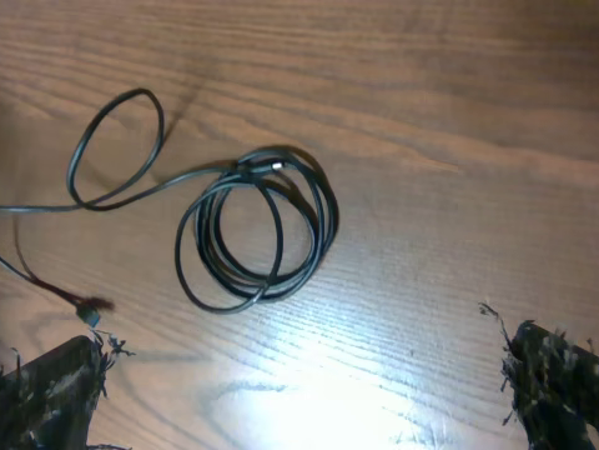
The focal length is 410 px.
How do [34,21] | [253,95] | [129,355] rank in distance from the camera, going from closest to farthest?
1. [253,95]
2. [129,355]
3. [34,21]

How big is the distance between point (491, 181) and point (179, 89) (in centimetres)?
25.3

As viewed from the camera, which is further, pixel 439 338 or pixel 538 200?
pixel 439 338

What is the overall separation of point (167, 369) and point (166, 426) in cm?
5.2

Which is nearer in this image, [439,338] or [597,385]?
[597,385]

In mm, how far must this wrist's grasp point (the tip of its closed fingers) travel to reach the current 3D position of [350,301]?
207

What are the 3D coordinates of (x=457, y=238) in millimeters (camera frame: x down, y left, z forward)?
(9, -105, 271)

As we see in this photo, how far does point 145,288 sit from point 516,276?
0.293 meters

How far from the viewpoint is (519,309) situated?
0.855 feet

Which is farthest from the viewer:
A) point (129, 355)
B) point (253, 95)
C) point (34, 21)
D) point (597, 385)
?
point (34, 21)

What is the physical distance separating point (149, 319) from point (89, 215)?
0.113 metres

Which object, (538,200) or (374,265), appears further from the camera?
(374,265)

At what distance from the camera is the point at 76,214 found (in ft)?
1.247

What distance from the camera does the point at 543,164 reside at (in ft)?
0.831

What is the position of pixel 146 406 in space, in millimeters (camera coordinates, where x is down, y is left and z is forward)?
(163, 137, 361)

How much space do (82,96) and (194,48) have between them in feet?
0.409

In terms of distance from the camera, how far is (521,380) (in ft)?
0.296

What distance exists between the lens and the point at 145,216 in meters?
0.354

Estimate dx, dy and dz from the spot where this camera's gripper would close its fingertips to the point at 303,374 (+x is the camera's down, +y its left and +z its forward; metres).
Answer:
(0.080, -0.005, 0.216)

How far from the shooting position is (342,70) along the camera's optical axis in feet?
0.961

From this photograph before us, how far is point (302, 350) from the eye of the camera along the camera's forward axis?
31.0 cm

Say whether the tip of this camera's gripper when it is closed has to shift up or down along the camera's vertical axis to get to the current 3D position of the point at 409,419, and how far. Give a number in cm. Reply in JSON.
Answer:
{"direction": "down", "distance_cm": 10.3}

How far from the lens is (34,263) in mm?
401

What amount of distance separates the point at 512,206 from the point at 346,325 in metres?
0.139

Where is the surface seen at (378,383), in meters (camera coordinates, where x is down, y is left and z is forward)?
(0.114, -0.057, 0.292)

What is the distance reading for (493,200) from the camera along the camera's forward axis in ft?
0.864

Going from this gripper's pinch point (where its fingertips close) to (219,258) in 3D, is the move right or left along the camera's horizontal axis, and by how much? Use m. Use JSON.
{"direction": "left", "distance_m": 0.064}
